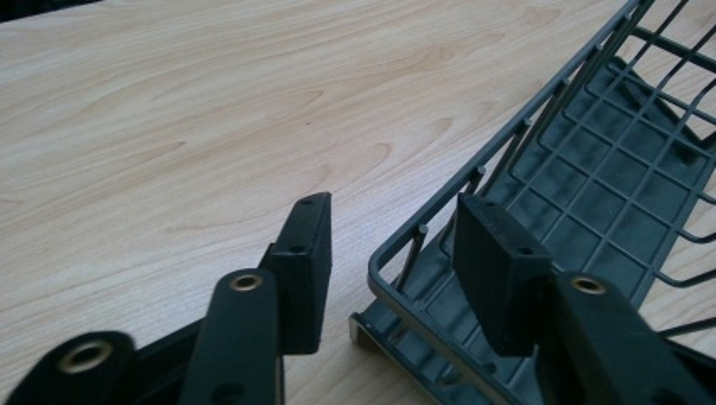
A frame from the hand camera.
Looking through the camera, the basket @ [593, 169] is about 235 mm away.
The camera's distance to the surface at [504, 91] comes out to 268 mm.
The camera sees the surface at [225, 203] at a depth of 213 mm.
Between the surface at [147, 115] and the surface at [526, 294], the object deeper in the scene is the surface at [147, 115].
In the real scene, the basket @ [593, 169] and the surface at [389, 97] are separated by 143 mm, point to point.
